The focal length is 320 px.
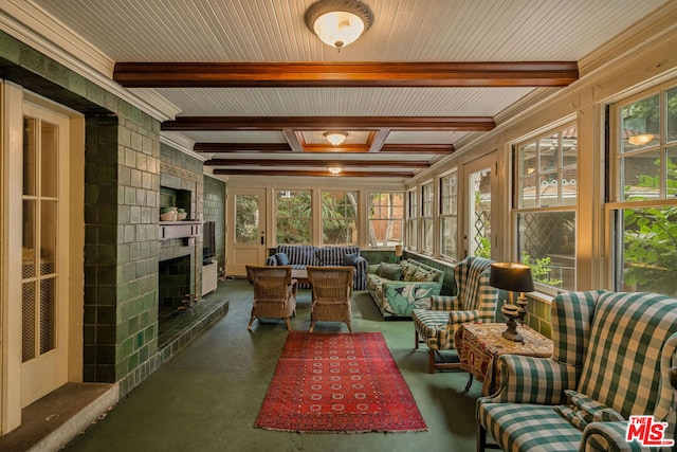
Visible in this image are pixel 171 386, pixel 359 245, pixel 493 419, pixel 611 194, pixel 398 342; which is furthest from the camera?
pixel 359 245

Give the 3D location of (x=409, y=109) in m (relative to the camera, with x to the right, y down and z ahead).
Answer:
(0.74, -1.20, 3.26)

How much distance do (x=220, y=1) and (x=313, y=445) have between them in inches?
105

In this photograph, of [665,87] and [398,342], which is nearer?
[665,87]

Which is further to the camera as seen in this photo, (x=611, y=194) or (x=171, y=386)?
(x=171, y=386)

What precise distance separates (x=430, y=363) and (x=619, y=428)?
1.86m

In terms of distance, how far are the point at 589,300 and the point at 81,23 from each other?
3471mm

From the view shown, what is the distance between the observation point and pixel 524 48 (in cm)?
213

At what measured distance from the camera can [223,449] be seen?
1.98 metres

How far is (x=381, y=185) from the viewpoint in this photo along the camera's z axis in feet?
26.0

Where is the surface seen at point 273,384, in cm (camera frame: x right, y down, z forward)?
(-57, 138, 275)

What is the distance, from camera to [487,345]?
2219 mm

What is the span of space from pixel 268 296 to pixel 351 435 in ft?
7.46

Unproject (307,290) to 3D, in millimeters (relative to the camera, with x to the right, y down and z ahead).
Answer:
(-667, 1378, 6742)

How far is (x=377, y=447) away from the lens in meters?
2.00

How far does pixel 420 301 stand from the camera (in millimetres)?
4445

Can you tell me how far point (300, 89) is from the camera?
278 cm

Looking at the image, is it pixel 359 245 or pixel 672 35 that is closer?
pixel 672 35

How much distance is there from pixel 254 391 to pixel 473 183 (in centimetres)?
365

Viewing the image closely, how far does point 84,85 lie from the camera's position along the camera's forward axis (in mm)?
2213

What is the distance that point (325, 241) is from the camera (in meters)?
7.97

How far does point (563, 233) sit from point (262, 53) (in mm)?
2849

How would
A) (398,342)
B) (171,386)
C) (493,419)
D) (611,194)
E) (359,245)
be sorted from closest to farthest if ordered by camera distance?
1. (493,419)
2. (611,194)
3. (171,386)
4. (398,342)
5. (359,245)
